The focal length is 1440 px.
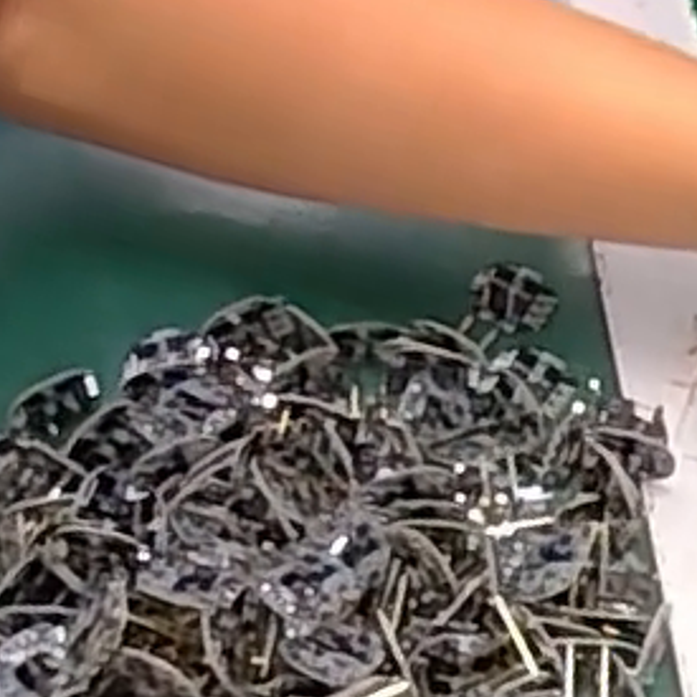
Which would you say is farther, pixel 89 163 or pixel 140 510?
pixel 89 163

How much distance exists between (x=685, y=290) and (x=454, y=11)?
0.392 ft

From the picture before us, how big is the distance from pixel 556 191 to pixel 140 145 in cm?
10.9

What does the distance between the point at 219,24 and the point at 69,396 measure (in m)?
0.11

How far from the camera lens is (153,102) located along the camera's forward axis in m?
0.36

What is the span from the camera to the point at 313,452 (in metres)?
0.37

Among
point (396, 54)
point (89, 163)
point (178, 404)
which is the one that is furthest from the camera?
point (89, 163)

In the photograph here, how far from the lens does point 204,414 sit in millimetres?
379

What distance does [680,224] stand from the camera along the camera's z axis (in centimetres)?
34.2

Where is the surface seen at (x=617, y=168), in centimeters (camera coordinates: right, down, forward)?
(6.4, -4.3, 33.9)

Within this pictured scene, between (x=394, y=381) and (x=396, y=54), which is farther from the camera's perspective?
(x=394, y=381)

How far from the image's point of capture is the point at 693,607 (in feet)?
1.19

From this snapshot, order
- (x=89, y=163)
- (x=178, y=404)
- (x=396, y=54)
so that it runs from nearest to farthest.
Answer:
(x=396, y=54)
(x=178, y=404)
(x=89, y=163)

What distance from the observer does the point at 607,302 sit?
413 millimetres

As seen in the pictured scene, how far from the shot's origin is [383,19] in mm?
346

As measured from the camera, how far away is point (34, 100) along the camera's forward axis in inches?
14.49

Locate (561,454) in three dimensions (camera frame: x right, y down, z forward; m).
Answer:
(0.056, 0.028, 0.376)

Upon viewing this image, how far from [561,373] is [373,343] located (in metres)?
0.05

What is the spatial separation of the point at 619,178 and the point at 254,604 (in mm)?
133

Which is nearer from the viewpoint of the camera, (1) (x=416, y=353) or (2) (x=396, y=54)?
(2) (x=396, y=54)

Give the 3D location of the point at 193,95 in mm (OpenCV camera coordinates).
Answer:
(-39, -63, 360)

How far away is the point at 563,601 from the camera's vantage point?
0.34m

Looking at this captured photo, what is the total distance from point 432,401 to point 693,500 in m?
0.07
